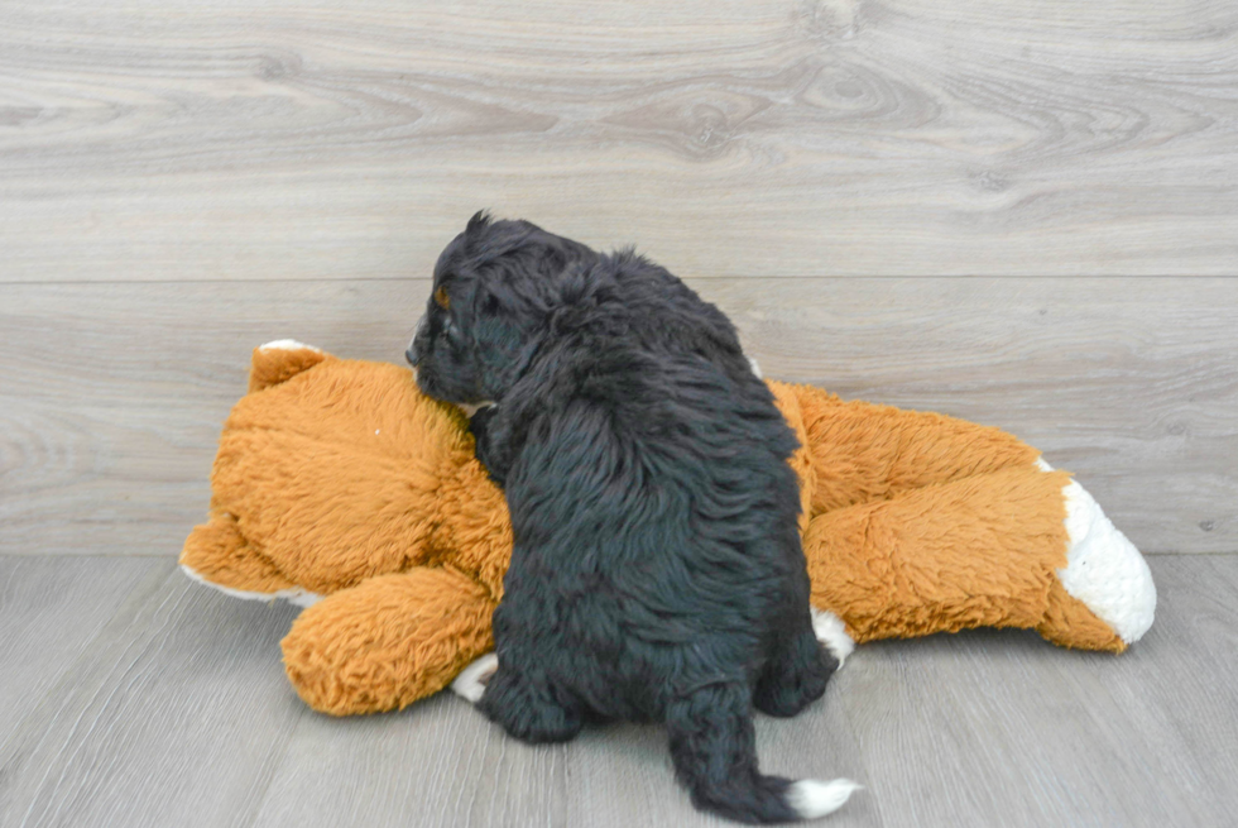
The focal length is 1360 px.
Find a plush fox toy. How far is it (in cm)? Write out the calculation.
Location: (446, 530)
Opposite edges: (196, 530), (1143, 560)
Span in pixels = √((1143 − 196)² + (560 − 530)²) = 947 px
Real span ≈ 63.0 cm
Depth = focal length × real span ÷ span in pixels = 1360 × 63.0 ÷ 947 = 90.5 cm
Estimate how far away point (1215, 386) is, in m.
1.025
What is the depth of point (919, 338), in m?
1.013
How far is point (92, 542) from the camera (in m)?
1.102
